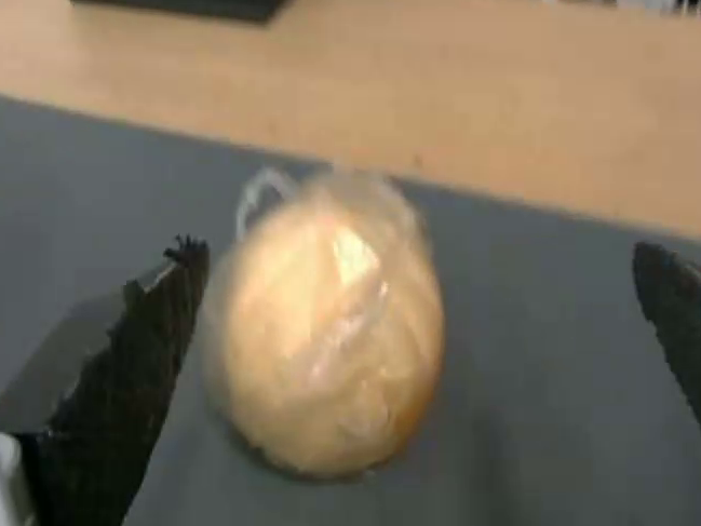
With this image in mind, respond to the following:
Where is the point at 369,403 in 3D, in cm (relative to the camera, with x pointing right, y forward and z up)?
(0.6, 16.3, -3.2)

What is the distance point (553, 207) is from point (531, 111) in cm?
7.7

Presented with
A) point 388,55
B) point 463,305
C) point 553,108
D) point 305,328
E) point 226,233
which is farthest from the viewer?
point 388,55

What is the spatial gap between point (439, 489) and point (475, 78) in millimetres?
235

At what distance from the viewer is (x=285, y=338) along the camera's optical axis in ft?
0.530

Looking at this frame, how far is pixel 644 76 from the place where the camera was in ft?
1.095

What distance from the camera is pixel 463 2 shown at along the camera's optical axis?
0.428m

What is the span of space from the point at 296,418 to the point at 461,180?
15.4 cm

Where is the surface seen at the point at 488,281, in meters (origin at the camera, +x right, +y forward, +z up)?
(0.061, 0.227, -0.006)

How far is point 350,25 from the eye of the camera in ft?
1.347

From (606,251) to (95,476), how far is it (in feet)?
0.705

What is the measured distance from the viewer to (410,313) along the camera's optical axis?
0.555 feet

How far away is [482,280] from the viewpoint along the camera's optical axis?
0.747ft

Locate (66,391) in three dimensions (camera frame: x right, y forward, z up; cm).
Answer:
(-4.2, 8.0, -1.4)

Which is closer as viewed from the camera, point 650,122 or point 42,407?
point 42,407

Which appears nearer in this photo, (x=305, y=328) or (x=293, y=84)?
(x=305, y=328)

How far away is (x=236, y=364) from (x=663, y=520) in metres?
0.138

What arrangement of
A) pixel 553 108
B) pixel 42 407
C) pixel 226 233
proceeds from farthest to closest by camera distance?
pixel 553 108
pixel 226 233
pixel 42 407

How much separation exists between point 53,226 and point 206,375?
0.125 m

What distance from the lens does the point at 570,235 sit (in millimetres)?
238

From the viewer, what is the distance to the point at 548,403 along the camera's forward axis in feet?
0.614

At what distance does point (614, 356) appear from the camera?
195 millimetres

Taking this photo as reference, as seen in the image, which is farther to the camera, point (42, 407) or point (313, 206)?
point (313, 206)
